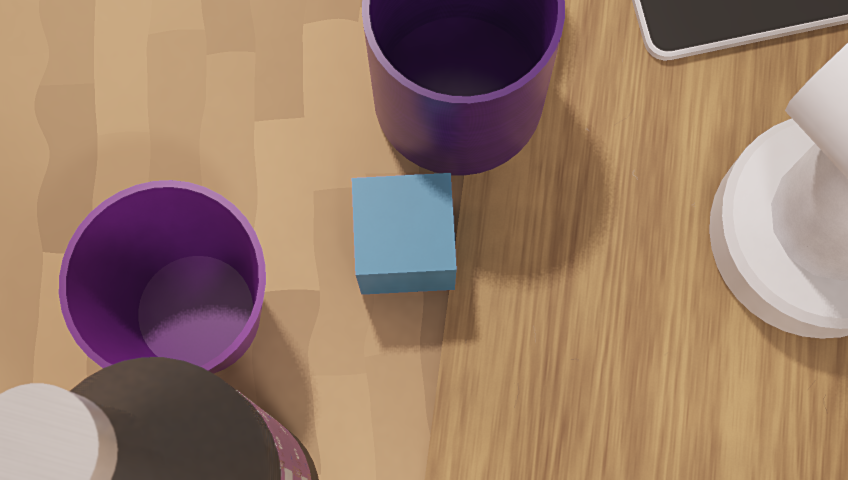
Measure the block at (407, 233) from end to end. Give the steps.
Real span ≈ 4.4 cm
Edge pixels: (354, 236), (453, 231)
Apparent span = √((453 - 354)² + (236 - 231)²) = 99 px
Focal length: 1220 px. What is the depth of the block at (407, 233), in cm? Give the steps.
Depth = focal length × real span / apparent span = 1220 × 4.4 / 99 = 54.2 cm
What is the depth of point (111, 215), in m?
0.53
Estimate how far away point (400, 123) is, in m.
0.56
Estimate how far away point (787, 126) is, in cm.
57.1
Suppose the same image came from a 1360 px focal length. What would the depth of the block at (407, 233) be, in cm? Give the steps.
Depth = focal length × real span / apparent span = 1360 × 4.4 / 99 = 60.4 cm
